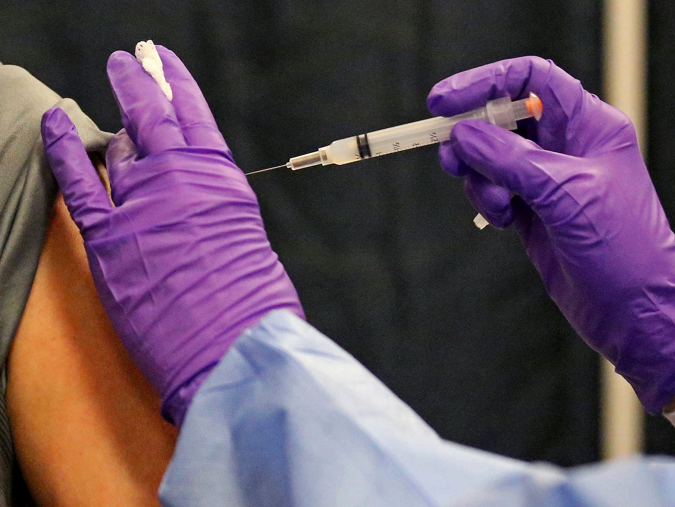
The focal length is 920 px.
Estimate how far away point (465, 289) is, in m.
0.555
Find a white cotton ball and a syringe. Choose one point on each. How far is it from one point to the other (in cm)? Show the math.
White cotton ball: at (153, 65), depth ~ 41.2 cm
Syringe: at (414, 134), depth ~ 43.1 cm
Gap in the image plane ~ 12.2 cm
Depth gap = 43.1 - 41.2 = 1.9 cm
Straight-line distance = sqrt(gap in the image plane**2 + depth gap**2) = sqrt(12.2**2 + 1.9**2) = 12.3 cm
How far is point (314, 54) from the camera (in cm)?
50.9
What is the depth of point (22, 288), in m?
0.399
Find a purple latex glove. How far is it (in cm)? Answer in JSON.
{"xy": [169, 230], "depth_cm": 38.5}
